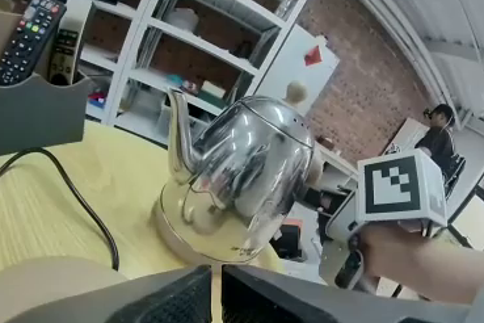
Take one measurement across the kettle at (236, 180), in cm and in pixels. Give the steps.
Physical size ~ 13.8 cm
Edge pixels: (170, 172), (302, 189)
Size in the image = sqrt((302 - 170)**2 + (189 - 172)**2) = 133 px
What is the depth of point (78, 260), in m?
0.144
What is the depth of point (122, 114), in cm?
164.1
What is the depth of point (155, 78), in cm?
152.2
